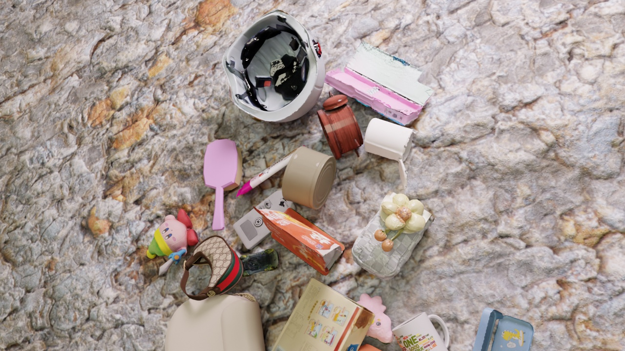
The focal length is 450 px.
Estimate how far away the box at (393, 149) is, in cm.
97.5
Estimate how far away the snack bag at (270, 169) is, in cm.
106.0
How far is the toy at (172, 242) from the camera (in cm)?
107.7
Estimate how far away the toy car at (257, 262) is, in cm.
101.4
